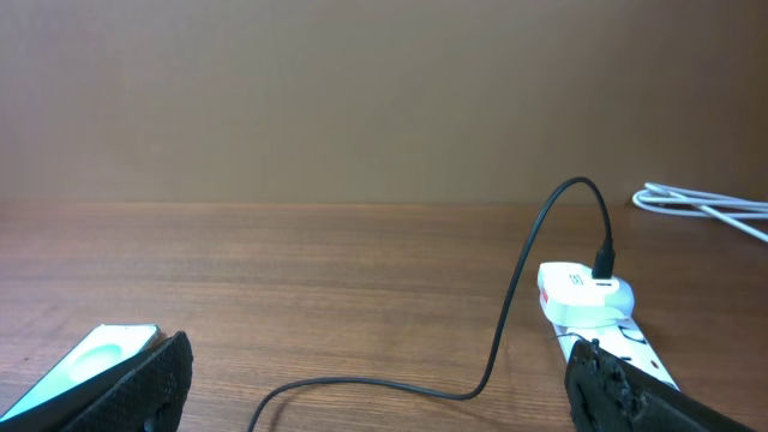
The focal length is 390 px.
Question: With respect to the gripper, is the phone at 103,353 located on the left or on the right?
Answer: Left

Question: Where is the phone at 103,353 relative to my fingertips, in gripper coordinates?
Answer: 25.0 centimeters left / 18.6 centimeters down / 19.1 centimeters forward

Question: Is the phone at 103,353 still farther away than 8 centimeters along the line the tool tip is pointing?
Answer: Yes

